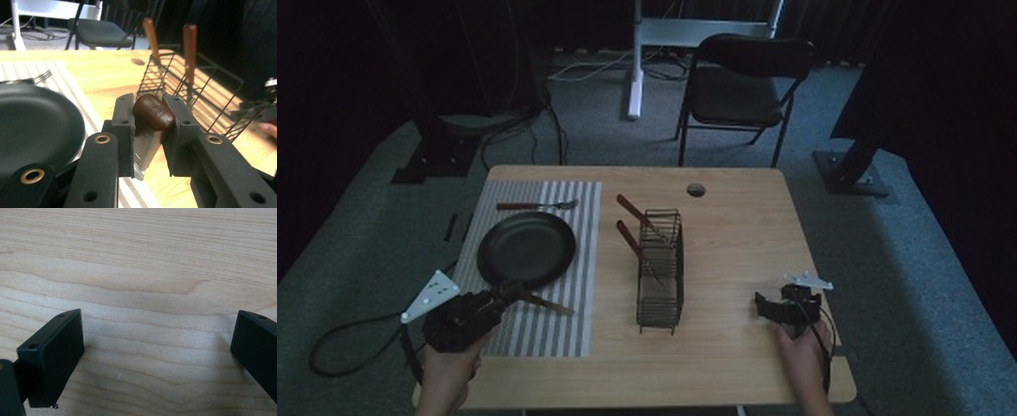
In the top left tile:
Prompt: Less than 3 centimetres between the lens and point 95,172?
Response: No.

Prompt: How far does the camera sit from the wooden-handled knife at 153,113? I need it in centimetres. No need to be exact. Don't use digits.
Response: Eight centimetres.

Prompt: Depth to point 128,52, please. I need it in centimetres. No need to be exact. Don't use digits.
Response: Sixty-six centimetres.

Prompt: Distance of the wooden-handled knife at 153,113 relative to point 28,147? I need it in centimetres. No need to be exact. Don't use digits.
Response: Twenty-five centimetres.

